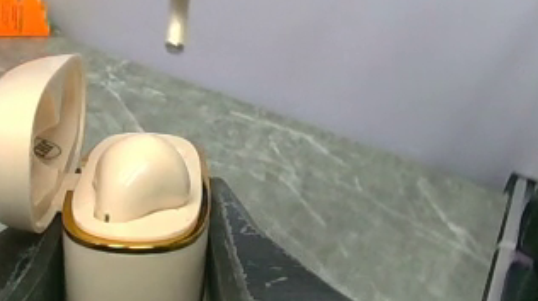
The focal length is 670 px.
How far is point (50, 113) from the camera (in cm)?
11.3
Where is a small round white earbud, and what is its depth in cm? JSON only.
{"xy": [140, 176], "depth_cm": 9.8}
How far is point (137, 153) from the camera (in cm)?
10.1
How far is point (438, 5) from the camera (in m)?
0.710
